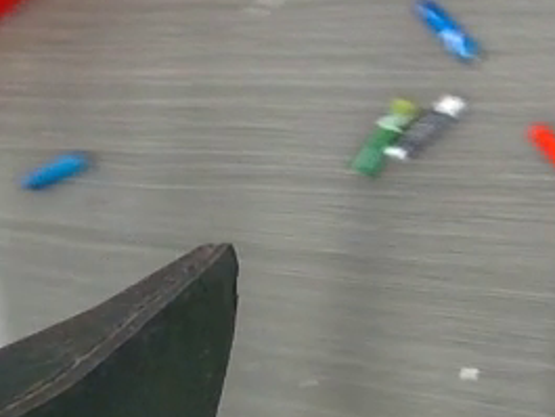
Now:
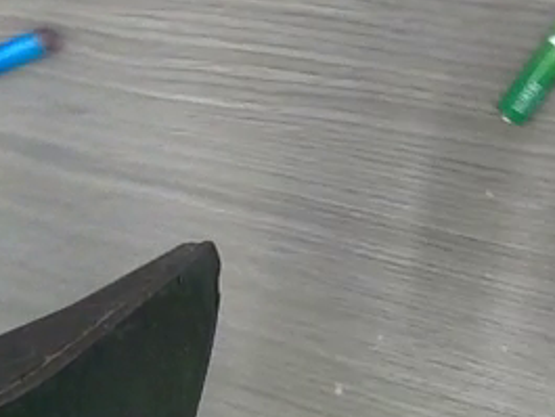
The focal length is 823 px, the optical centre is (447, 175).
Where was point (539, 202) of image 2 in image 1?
[378, 225]
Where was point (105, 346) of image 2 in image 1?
on the gripper
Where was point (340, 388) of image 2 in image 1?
[252, 366]
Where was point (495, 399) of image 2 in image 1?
[350, 358]
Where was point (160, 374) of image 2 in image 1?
on the gripper
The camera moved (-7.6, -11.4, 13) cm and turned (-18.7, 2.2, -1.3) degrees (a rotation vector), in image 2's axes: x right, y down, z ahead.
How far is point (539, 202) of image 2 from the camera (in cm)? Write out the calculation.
Same point in image 1: (378, 225)
Lens distortion: small
Without the rotation = (378, 225) rotated by (18.7, -2.2, 1.3) degrees = (345, -51)
Disparity in y = -51 - 202 = -253 px
Pixels from centre = -51 - 175 = -226 px
Depth = (focal length × move down - pixels from centre × move ahead) / disparity = (823 × (-11.4) - (-226) × 13) / (-253) = (-9382.2 - (-2938)) / (-253) = -6444.2 / (-253) = 25.5 cm
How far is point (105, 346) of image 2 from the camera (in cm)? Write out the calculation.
Same point in image 1: it moves with the camera, so can't triangulate
Estimated depth ≈ 10.3 cm
